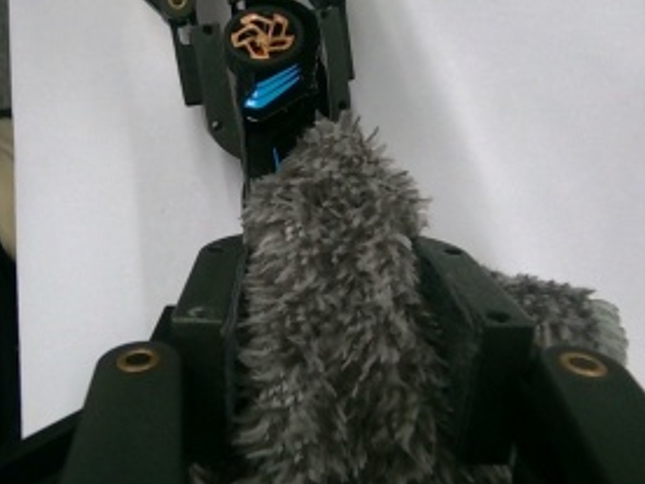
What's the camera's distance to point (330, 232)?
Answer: 0.092 meters.
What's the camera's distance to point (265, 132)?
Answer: 0.136 meters.
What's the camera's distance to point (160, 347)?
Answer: 0.068 meters.
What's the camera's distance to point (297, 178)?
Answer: 0.102 meters.
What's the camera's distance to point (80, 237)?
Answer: 0.173 meters.
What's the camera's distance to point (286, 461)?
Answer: 0.074 meters.
